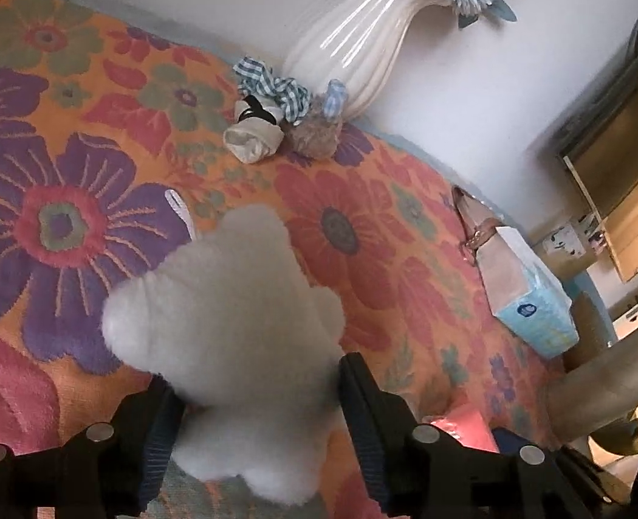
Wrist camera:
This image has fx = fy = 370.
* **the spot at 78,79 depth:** 166mm.
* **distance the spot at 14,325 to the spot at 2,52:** 179mm.
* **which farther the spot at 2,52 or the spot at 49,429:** The spot at 2,52.
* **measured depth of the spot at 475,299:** 317mm.
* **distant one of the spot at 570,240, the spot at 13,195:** The spot at 570,240.
